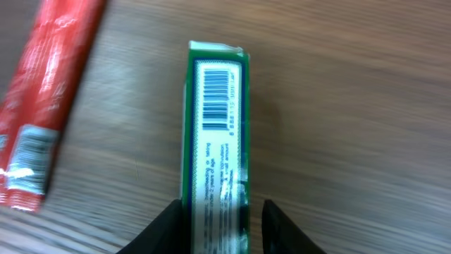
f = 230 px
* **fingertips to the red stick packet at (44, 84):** left: 9.3 centimeters, up: 4.2 centimeters, forward: 4.3 centimeters
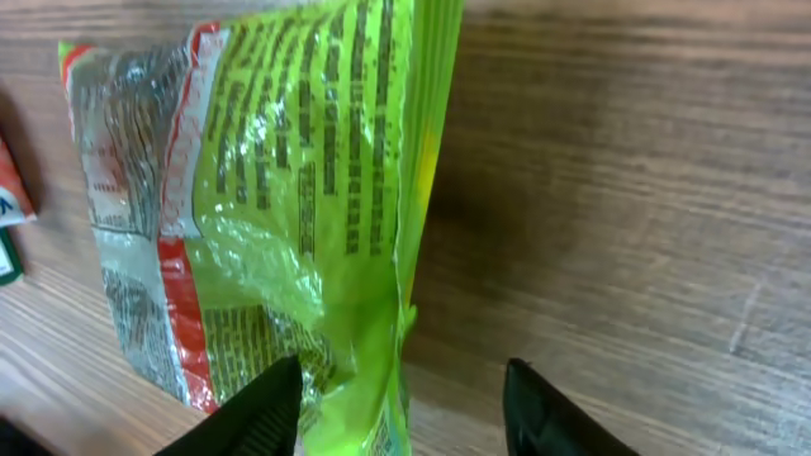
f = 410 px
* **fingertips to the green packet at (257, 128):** left: 2.8 centimeters, up: 5.5 centimeters, forward: 1.0 centimeters
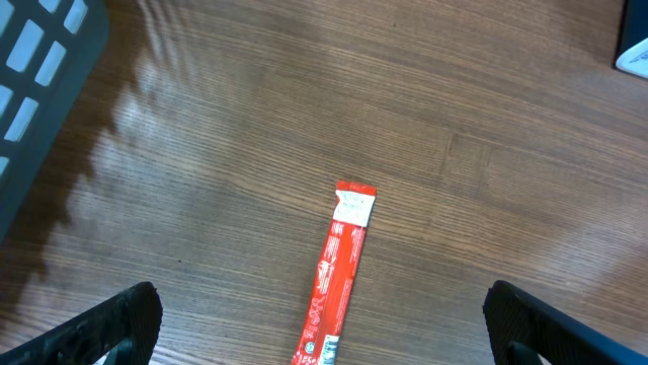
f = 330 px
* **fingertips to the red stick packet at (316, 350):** left: 0.5 centimeters, down: 14.2 centimeters, forward: 9.0 centimeters
